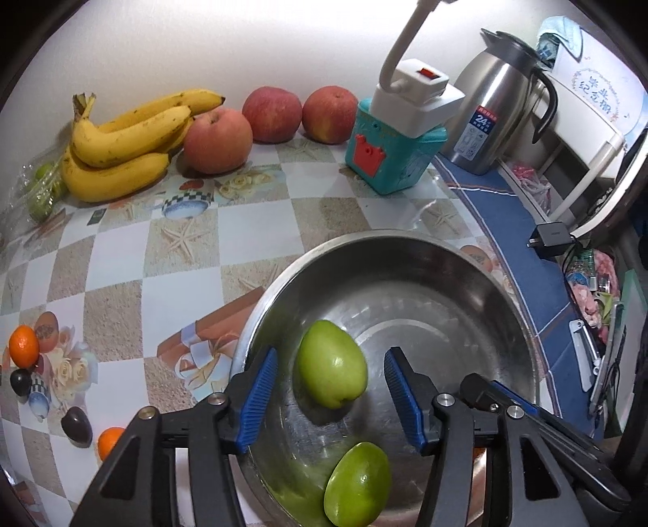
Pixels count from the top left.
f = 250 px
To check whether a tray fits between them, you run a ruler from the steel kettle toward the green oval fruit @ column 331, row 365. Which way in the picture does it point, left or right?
left
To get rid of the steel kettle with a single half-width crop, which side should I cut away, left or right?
right
